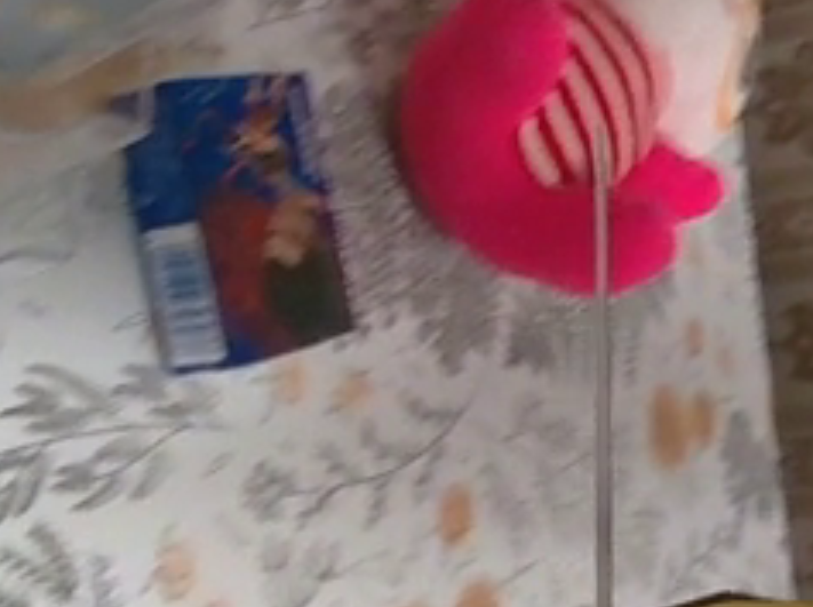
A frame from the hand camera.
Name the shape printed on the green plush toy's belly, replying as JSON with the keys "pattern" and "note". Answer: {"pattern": "stripes", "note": "The plush toy is bright pink, not green."}
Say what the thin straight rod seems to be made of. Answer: Probably metal, greyish in colour.
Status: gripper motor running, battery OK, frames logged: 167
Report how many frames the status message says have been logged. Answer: The status message says 167 frames have been logged.
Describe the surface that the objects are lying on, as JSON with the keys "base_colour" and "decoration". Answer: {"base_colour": "white", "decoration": "grey leafy sprigs and orange-tan spots"}
Not the length, the width: how wide is the small blue packet at pixel (231, 217)? [cm] A rough figure will do. Answer: roughly 5 cm
